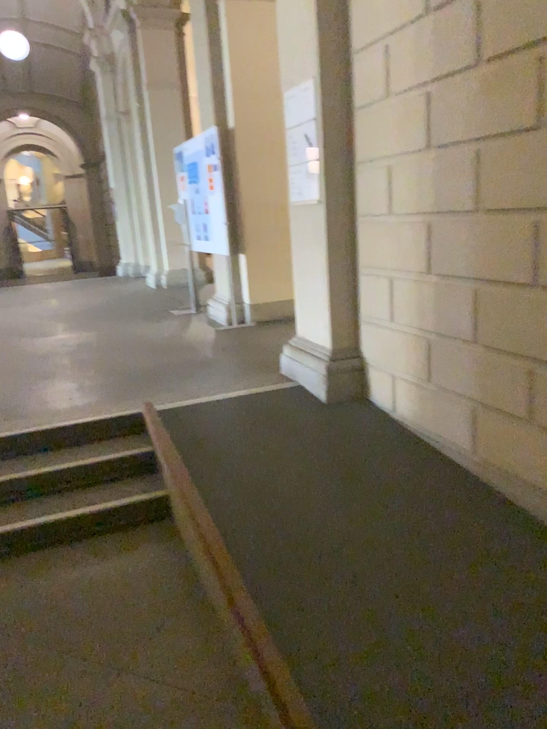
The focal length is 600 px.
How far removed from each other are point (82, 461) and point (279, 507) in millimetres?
1303

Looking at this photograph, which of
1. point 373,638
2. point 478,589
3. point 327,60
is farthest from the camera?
point 327,60

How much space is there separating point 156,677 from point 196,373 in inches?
102

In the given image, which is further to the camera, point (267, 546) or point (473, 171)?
point (473, 171)

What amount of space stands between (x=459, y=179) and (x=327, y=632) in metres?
1.92

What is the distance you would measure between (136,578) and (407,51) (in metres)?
2.72

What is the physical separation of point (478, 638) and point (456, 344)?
54.0 inches

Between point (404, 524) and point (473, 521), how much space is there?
28 centimetres

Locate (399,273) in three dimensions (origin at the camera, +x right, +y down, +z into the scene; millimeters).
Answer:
(678, -445, 3238)

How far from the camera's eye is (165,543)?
9.59ft

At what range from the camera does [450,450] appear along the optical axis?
9.84ft

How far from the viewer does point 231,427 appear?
134 inches

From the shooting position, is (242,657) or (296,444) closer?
(242,657)

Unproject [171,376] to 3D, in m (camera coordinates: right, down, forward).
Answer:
(-0.74, 0.14, 4.44)

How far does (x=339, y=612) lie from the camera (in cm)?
200

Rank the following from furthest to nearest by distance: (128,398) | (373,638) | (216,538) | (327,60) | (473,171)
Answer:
(128,398) → (327,60) → (473,171) → (216,538) → (373,638)

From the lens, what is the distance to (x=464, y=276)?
271cm

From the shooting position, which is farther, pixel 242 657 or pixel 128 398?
pixel 128 398

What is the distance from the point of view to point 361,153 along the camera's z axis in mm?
3373

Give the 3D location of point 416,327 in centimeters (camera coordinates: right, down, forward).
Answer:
(75, -15, 316)

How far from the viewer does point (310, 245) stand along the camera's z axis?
391 centimetres

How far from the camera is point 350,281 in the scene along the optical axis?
3.63m

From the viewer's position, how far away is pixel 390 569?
2.19m
